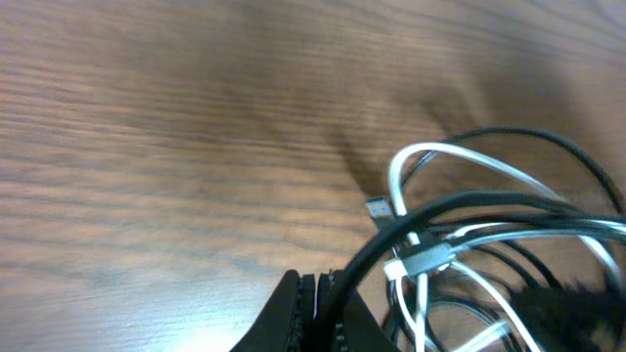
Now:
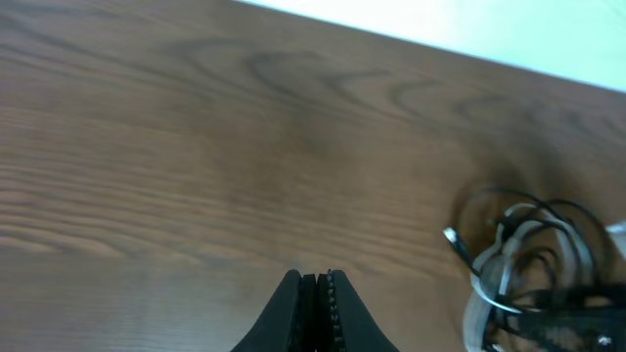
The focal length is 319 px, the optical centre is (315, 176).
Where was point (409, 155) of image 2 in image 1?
[334, 62]
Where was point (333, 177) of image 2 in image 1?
[187, 108]
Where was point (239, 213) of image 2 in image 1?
out of view
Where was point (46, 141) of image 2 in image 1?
out of view
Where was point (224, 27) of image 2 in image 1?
out of view
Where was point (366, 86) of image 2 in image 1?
out of view
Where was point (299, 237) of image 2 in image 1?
[122, 227]
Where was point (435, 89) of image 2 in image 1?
out of view
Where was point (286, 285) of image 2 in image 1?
on the gripper
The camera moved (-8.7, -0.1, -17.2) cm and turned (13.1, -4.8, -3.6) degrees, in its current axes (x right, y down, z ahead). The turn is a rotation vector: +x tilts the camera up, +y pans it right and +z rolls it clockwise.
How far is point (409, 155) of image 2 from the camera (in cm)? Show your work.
Same point in image 1: (334, 62)
Lens distortion: small
Without the rotation = (334, 62) rotated by (-13.1, 4.8, 3.6) degrees = (364, 141)
Disparity in x = 364 - 409 = -45 px
Pixels from centre = 364 - 315 = 49 px
Depth = (focal length * move right - pixels from centre * move ahead) / disparity = (319 * (-8.7) - 49 * (-17.2)) / (-45) = (-2775.3 - (-842.8)) / (-45) = -1932.5 / (-45) = 42.9 cm
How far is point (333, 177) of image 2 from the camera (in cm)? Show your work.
Same point in image 1: (187, 108)
Lens distortion: small
Without the rotation = (187, 108) rotated by (-13.1, 4.8, 3.6) degrees = (222, 176)
Disparity in x = 222 - 333 = -111 px
Pixels from centre = 222 - 315 = -93 px
Depth = (focal length * move right - pixels from centre * move ahead) / disparity = (319 * (-8.7) - (-93) * (-17.2)) / (-111) = (-2775.3 - 1599.6) / (-111) = -4374.9 / (-111) = 39.4 cm
